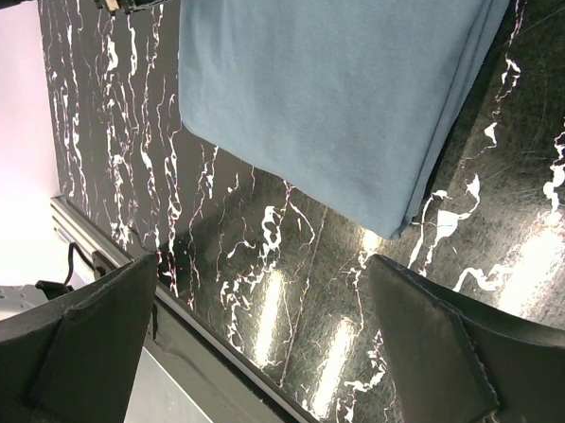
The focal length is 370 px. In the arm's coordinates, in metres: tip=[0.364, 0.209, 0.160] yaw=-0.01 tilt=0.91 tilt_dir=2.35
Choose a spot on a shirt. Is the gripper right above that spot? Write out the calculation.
Shirt: at (338, 87)
Spot straight below the gripper: (389, 204)
Offset right in the picture ≈ -0.039 m
Offset up in the picture ≈ 0.072 m
Picture right, in the arm's axes = (cos(yaw), sin(yaw)) = (cos(-0.01), sin(-0.01)) = (1.000, -0.010)
Picture up, in the arm's axes = (-sin(yaw), cos(yaw)) = (0.010, 1.000)
Move = offset right × picture right + offset up × picture up = -0.039 × (1.000, -0.010) + 0.072 × (0.010, 1.000) = (-0.038, 0.072) m
Target = tip + move = (0.364, 0.209) + (-0.038, 0.072) = (0.326, 0.281) m
Length of the move = √((-0.038)² + 0.072²) = 0.081 m
Lined up (within 0.02 m)? 0.081 ≥ 0.02, so no
